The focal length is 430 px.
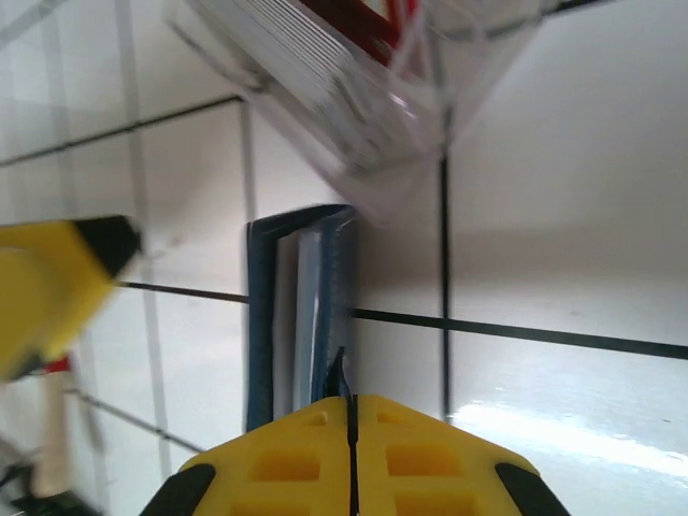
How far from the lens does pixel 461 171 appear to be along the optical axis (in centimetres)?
14.7

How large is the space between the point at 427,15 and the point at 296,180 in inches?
3.27

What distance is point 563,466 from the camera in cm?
13.8

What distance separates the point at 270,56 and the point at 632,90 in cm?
10.1

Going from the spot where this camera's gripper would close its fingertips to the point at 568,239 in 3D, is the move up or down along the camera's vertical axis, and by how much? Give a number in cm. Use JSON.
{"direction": "up", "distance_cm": 4.2}

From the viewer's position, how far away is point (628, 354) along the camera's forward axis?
12.5cm

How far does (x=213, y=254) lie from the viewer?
23.1 centimetres

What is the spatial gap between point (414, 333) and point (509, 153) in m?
0.07

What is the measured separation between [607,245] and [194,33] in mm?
215

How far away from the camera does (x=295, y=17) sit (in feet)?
0.36

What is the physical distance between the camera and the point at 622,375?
4.95 inches

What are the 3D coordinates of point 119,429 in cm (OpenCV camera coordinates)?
(-17.0, 12.7, 32.0)

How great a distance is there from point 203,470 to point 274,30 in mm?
106

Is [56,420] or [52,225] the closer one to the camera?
[52,225]

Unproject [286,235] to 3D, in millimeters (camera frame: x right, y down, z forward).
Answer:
(-15, -7, 115)

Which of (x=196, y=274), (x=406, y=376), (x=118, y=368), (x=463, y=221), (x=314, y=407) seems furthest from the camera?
(x=118, y=368)

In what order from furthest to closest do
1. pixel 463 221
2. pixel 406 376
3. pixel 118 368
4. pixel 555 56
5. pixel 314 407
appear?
1. pixel 118 368
2. pixel 406 376
3. pixel 463 221
4. pixel 555 56
5. pixel 314 407

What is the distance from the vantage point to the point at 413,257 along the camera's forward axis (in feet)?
0.53

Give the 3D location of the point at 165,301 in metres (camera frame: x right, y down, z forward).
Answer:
(-0.111, 0.024, 0.264)

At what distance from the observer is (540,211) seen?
0.13 metres

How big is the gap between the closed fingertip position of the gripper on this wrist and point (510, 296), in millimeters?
77

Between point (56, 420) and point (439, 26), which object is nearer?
point (439, 26)

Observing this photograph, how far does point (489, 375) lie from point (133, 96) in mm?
253

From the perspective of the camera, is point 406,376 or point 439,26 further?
point 406,376

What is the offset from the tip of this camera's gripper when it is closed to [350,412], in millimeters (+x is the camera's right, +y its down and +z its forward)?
(-1, -6, -13)

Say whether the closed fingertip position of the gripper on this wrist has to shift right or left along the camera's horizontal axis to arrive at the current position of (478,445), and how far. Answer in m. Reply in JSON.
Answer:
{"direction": "right", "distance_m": 0.020}

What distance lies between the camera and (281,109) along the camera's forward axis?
19.1 centimetres
